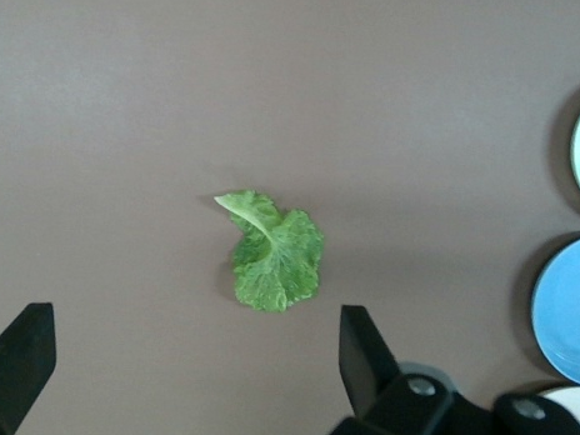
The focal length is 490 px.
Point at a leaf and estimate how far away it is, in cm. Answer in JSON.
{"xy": [278, 251], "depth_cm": 59.1}
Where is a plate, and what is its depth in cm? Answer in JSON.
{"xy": [578, 300], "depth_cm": 62.0}
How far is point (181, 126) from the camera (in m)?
0.597
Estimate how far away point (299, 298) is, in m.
0.595
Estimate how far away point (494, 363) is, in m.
0.626
